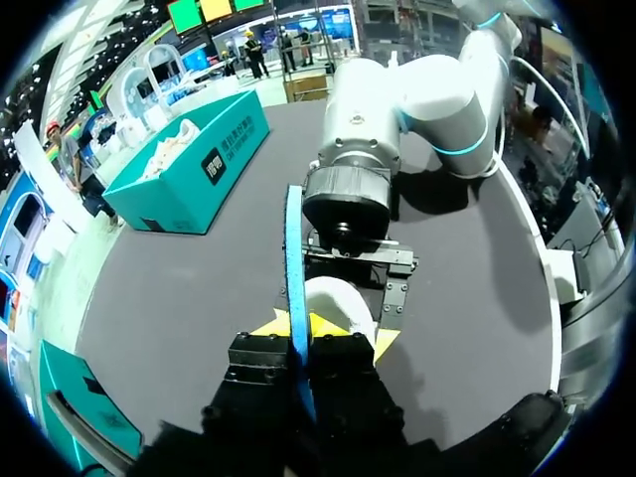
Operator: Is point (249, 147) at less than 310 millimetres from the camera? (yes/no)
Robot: No.
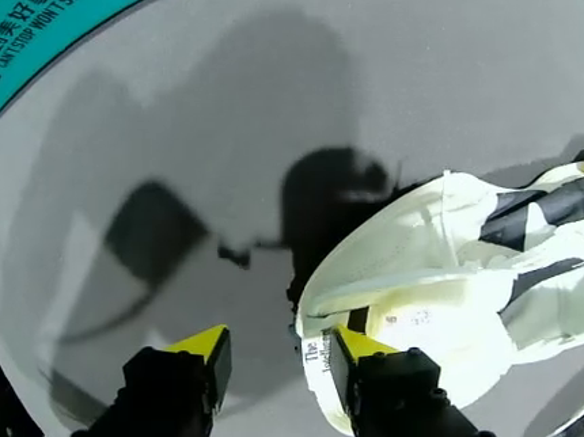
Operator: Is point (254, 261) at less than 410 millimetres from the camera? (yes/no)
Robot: Yes.
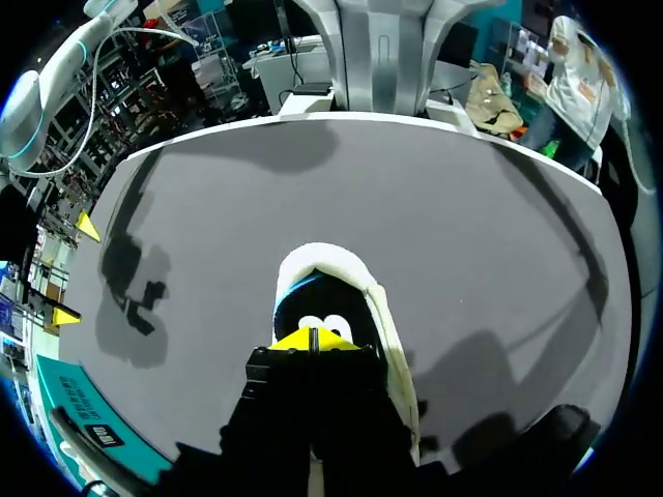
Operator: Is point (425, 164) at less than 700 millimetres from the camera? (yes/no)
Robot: Yes.
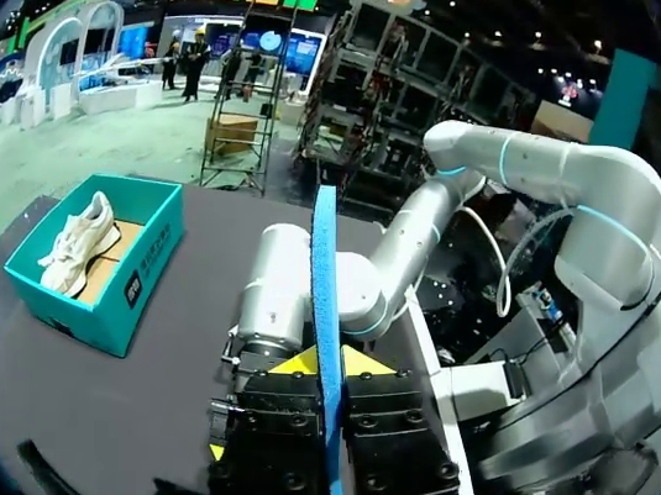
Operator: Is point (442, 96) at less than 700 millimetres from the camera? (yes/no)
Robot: No.
